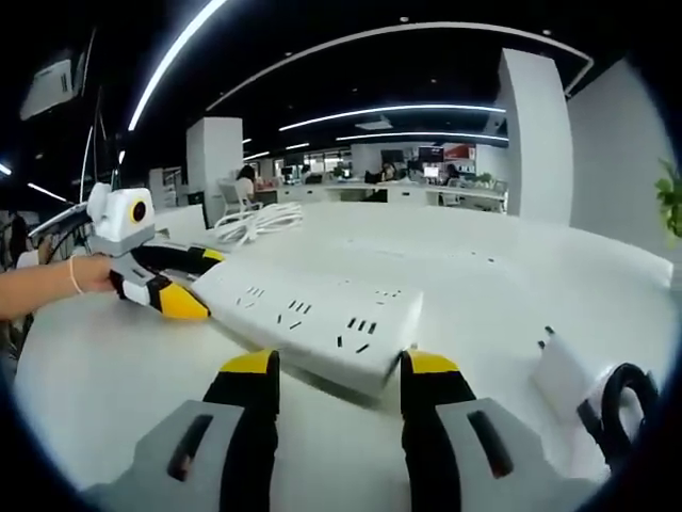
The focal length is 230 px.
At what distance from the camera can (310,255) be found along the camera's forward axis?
0.333 metres

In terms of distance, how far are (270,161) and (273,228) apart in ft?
17.283

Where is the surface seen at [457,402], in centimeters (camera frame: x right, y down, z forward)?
(4.3, 5.3, 6.0)

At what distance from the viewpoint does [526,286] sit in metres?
0.196

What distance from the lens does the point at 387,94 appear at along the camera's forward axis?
342.4cm

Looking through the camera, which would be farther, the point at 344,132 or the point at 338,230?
the point at 344,132

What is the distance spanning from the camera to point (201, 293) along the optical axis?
0.587ft

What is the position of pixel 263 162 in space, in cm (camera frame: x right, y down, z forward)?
(-183.7, -228.5, 499.8)

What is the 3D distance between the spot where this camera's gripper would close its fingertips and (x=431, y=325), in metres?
0.072

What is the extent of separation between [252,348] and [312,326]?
0.200 feet

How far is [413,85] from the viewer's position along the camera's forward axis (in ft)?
9.657

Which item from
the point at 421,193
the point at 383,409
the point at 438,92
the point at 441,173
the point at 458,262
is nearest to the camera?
the point at 383,409

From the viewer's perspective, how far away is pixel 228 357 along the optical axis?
0.479 feet

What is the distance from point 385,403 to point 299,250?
0.921ft

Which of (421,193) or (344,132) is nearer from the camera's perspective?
(421,193)

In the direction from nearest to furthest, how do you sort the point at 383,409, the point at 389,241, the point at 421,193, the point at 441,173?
the point at 383,409 → the point at 389,241 → the point at 421,193 → the point at 441,173

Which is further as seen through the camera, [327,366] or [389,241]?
[389,241]

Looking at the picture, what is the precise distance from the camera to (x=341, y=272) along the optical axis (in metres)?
0.270

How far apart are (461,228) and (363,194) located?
2.480m

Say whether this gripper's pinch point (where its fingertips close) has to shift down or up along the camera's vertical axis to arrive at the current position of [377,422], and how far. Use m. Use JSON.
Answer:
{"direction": "down", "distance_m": 0.036}

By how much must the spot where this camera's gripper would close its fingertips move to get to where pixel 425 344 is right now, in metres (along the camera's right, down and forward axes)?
(0.051, 0.008, 0.017)

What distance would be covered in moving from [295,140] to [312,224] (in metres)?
5.161

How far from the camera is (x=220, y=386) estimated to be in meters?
0.071

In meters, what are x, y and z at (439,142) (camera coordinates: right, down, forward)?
(2.330, -2.612, 4.353)

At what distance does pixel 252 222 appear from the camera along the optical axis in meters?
0.430

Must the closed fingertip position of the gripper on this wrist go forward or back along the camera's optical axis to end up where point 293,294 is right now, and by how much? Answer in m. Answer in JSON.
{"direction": "forward", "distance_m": 0.036}

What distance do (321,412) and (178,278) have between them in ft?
0.769
